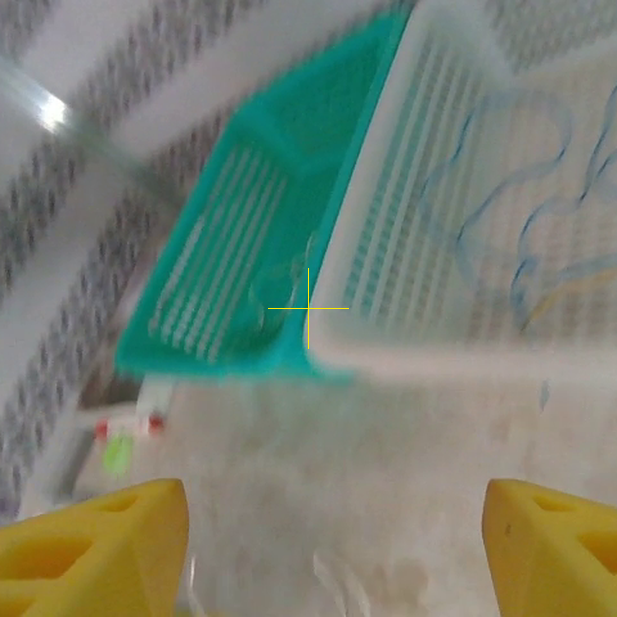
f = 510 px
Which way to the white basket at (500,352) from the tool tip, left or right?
right
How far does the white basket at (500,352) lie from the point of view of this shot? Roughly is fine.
21 cm
